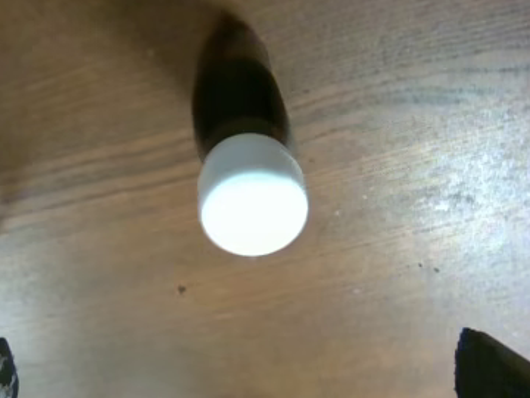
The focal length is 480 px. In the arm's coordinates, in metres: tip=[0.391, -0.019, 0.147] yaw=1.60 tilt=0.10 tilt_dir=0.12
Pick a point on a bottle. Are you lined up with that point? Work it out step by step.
Bottle: pixel (252, 186)
Going straight down, the gripper lands at: (215, 237)
Offset right in the picture ~ 0.009 m
Offset up in the picture ~ 0.017 m
Picture right, in the arm's axes = (cos(yaw), sin(yaw)) = (cos(1.60), sin(1.60)) = (-0.029, 1.000)
Picture up, in the arm's axes = (-sin(yaw), cos(yaw)) = (-1.000, -0.029)
Move = offset right * picture right + offset up * picture up = 0.009 * (-0.029, 1.000) + 0.017 * (-1.000, -0.029) = (-0.017, 0.009) m
Target = tip + move = (0.391, -0.019) + (-0.017, 0.009) = (0.374, -0.010) m
Distance to move = sqrt((-0.017)**2 + 0.009**2) = 0.019 m
Lined up (within 0.02 m)? 0.019 < 0.02, so yes
